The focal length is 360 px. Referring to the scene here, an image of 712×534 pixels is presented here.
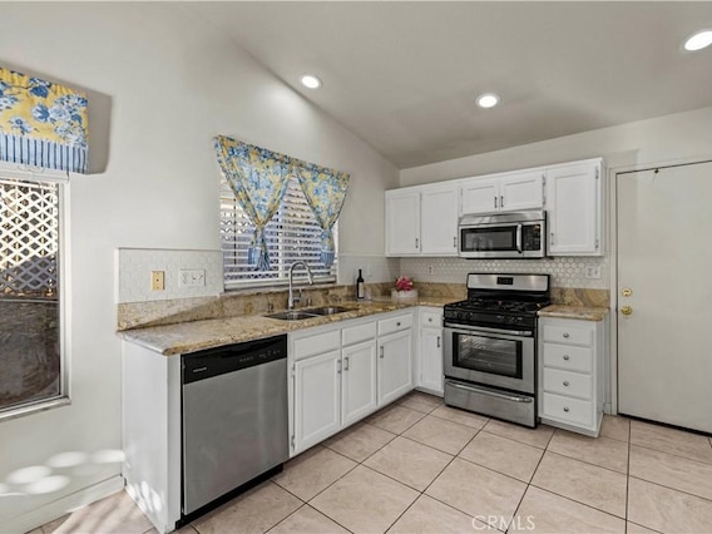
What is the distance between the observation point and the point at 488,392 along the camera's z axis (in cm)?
296

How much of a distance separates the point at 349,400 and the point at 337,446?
1.06 ft

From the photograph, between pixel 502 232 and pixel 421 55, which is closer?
pixel 421 55

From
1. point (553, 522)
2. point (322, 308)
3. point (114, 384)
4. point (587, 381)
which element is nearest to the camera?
point (553, 522)

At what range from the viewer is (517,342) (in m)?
2.80

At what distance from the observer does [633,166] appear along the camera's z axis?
286 cm

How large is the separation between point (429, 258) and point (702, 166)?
2.43m

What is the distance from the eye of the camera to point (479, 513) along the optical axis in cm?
188

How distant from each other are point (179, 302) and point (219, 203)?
748 mm

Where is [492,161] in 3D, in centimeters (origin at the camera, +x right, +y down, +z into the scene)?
(142, -110, 368)

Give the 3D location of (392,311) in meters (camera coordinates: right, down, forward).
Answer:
(0.33, 0.39, 3.16)

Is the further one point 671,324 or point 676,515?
point 671,324

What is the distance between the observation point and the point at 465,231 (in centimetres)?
348

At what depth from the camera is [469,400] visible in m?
3.07

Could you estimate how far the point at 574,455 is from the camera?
2.38 metres

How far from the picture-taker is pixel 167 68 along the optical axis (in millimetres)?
2391

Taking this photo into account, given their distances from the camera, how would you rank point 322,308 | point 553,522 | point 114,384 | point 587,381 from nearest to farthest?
point 553,522 < point 114,384 < point 587,381 < point 322,308

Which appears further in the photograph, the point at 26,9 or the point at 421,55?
the point at 421,55

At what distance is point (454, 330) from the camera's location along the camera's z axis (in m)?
3.15

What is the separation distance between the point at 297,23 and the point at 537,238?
2464 mm

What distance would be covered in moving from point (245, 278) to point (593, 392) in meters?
2.75

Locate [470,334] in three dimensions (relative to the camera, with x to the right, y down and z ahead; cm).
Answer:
(99, 57, 305)

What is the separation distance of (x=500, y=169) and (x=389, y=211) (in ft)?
4.09
